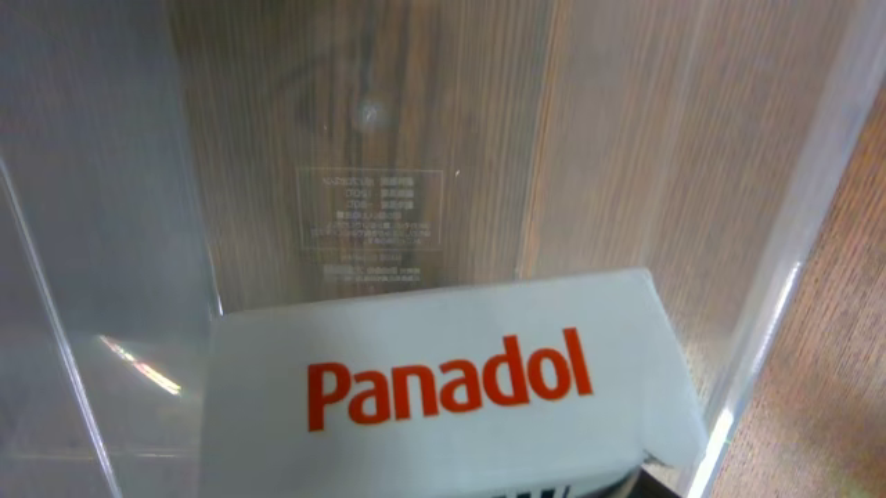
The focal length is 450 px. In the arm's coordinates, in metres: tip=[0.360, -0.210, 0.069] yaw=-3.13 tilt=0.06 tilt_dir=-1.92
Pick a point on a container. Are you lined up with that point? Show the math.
Container: pixel (607, 133)
Going straight down, the gripper lands at: (437, 257)
Gap right in the picture ≈ 0.059 m
Gap up in the picture ≈ 0.046 m
Picture right, in the arm's axes = (cos(yaw), sin(yaw)) = (cos(-3.13), sin(-3.13)) = (-1.000, -0.012)
Picture up, in the arm's axes = (-sin(yaw), cos(yaw)) = (0.012, -1.000)
Move = gap right × picture right + gap up × picture up = 0.059 × (-1.000, -0.012) + 0.046 × (0.012, -1.000) = (-0.058, -0.047) m
Target = tip + move = (0.360, -0.210) + (-0.058, -0.047) = (0.302, -0.257) m
Length of the move = √((-0.058)² + (-0.047)²) = 0.075 m
Lined up (within 0.02 m)? 0.075 ≥ 0.02, so no
